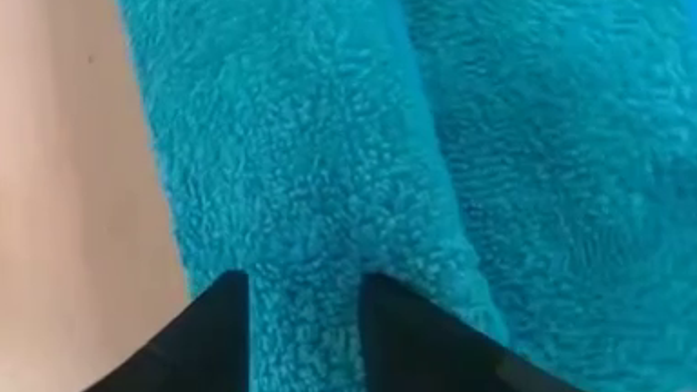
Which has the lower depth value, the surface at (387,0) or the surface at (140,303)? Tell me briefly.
It's the surface at (387,0).
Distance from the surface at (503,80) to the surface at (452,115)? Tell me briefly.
I'd say 11 millimetres.
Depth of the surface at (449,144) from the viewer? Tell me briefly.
I'd estimate 121 millimetres.
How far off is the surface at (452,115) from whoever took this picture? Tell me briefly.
That's 121 millimetres.
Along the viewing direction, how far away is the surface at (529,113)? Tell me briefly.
119 millimetres from the camera.
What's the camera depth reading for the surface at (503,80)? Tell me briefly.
Approximately 120 millimetres.
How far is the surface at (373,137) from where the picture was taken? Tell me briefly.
Maybe 117 millimetres.
